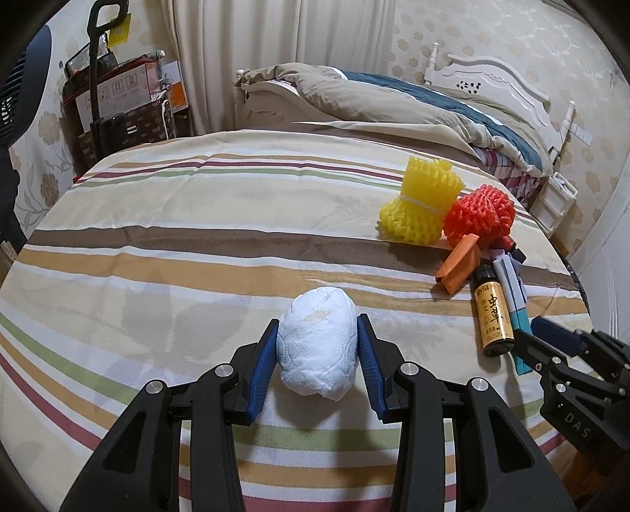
Q1. Along the viewing direction, how far away is the rumpled quilt at (394, 98)? I need it in cm. Just the number.
A1. 47

Q2. Find the distance between the crumpled white tissue ball at (318, 340) and the camera. I need it in cm. Just the number.
A2. 10

Q3. Hey, which is nearer the camera, the surface at (306, 150) or the surface at (479, 353)?
A3. surface at (479, 353)

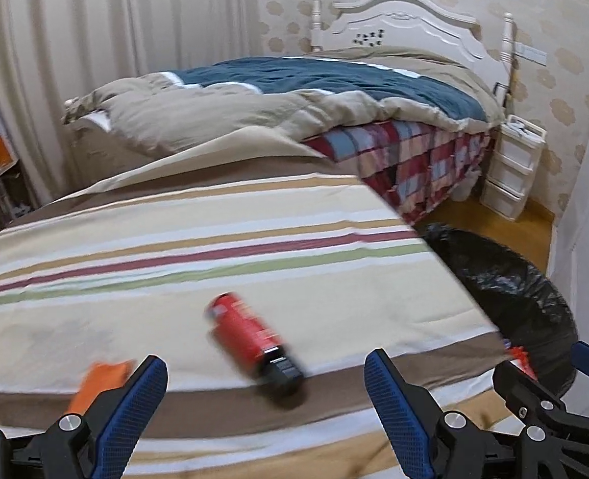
Q4. Along the viewing direction, how far away is the striped cloth at (158, 265)? I need it in cm. Just the number.
A4. 24

Q5. Find the distance between the surface at (417, 310) and the camera. I need it in cm. Just the number.
A5. 20

Q6. Hey, which is nearer the camera, the orange scrap at (100, 380) or the surface at (136, 62)?
A6. orange scrap at (100, 380)

